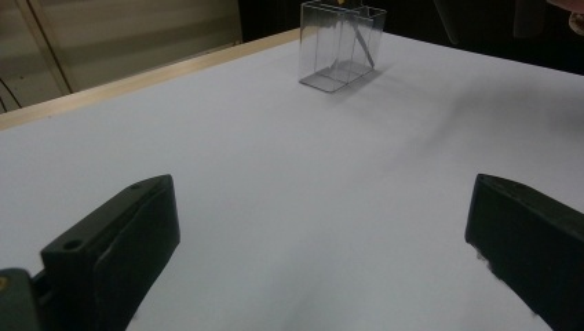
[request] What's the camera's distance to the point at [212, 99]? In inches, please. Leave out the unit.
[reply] 14.6
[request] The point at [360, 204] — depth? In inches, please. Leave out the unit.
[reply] 9.6
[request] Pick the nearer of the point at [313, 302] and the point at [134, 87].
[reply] point at [313, 302]
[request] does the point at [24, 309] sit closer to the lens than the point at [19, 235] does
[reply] yes
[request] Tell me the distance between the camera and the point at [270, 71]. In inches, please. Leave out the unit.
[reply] 17.7
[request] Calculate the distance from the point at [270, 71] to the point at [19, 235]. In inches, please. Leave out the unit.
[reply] 13.7
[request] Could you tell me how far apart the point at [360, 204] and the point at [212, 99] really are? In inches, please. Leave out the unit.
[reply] 9.1
